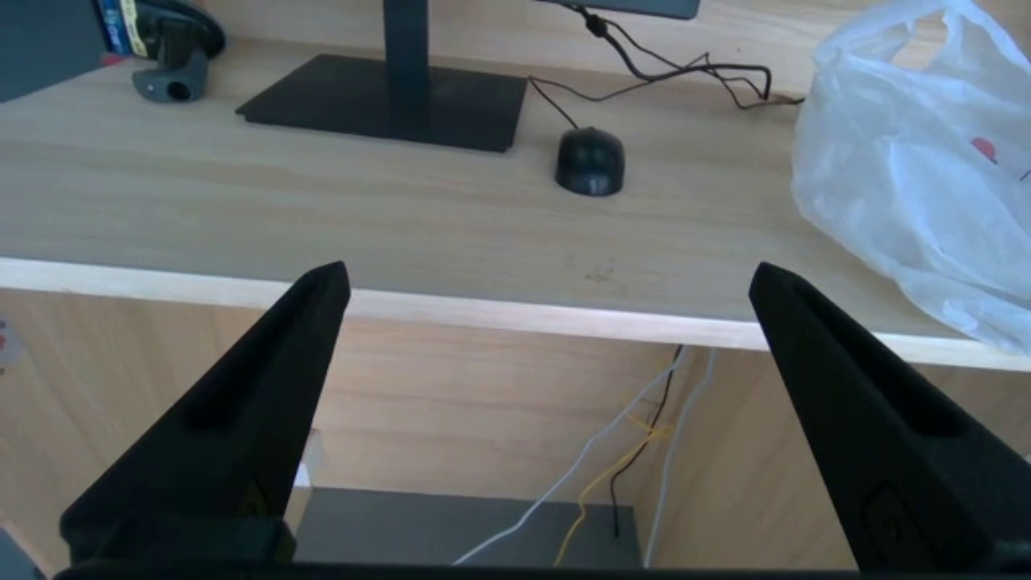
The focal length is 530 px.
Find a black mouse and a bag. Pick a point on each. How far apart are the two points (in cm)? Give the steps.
Black mouse: at (592, 161), depth ≈ 39.1 cm
Bag: at (910, 186), depth ≈ 29.4 cm
Difference in the image plane ≈ 17.0 cm
Depth difference = 39.1 - 29.4 = 9.7 cm
Distance = sqrt(difference in the image plane^2 + depth difference^2) = sqrt(17.0^2 + 9.7^2) = 19.6 cm
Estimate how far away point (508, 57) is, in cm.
69.0
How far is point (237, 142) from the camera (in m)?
0.409
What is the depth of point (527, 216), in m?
0.355
